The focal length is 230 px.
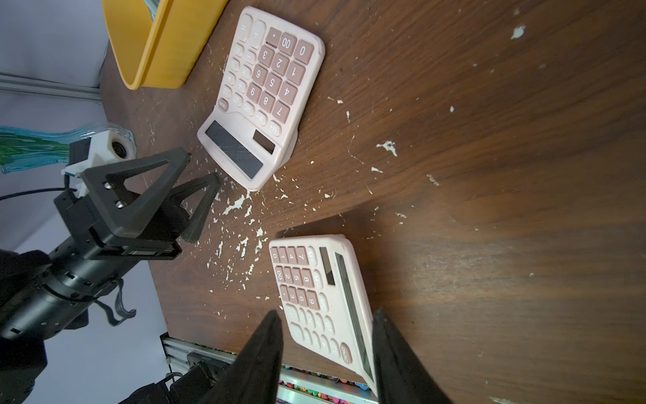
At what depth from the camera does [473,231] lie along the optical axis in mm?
154

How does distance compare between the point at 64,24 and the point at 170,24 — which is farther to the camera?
the point at 64,24

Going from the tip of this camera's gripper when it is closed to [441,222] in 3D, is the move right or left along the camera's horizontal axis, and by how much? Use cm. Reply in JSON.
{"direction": "right", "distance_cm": 8.6}

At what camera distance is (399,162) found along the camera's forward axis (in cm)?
17.6

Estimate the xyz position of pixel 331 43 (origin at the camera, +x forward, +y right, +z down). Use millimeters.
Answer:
(194, 7, -123)

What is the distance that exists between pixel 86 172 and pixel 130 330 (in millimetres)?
666

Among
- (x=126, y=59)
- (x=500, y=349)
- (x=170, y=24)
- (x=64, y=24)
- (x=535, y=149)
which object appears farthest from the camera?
(x=64, y=24)

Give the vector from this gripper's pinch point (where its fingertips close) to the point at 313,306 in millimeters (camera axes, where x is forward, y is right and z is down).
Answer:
(131, -10, 50)

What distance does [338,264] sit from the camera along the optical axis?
0.618 ft

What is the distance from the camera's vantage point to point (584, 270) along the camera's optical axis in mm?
126

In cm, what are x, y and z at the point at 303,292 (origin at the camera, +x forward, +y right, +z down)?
(23.4, -2.0, 9.1)

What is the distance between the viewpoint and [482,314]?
159 millimetres

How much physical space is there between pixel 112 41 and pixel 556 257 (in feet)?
1.689

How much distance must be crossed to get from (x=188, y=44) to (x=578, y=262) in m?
0.407

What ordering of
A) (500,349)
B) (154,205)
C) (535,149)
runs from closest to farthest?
(535,149) → (500,349) → (154,205)

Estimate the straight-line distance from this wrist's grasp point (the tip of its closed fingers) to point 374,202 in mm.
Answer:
118

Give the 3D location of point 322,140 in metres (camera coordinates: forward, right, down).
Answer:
(0.217, -0.001, -0.052)

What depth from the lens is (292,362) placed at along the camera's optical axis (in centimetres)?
30.5

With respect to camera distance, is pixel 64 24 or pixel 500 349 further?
pixel 64 24

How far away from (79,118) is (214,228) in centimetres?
62.0

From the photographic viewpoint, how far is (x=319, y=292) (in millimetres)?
218

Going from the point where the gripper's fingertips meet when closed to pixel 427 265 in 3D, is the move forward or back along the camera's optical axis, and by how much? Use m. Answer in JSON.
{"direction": "forward", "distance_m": 0.081}

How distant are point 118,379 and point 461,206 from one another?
89.1cm

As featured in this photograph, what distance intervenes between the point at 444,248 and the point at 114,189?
275 millimetres

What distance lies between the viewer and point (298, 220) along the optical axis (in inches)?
10.00

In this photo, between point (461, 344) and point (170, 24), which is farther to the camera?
point (170, 24)

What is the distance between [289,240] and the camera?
241mm
